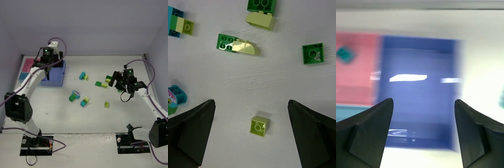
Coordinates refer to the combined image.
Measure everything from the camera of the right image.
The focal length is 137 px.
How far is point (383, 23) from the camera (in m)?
0.356
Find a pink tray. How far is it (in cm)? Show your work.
Pixel: (349, 77)
Edge pixels: (346, 104), (349, 32)
Apparent span = sqrt((349 - 346)^2 + (104 - 32)^2) = 72 px
Actual span: about 16.7 cm
Distance = focal length * actual span / apparent span = 137 * 16.7 / 72 = 31.8 cm
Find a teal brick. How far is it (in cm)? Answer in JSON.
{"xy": [344, 54], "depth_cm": 33.8}
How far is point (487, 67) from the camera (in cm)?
35.0
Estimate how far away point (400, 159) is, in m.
0.325
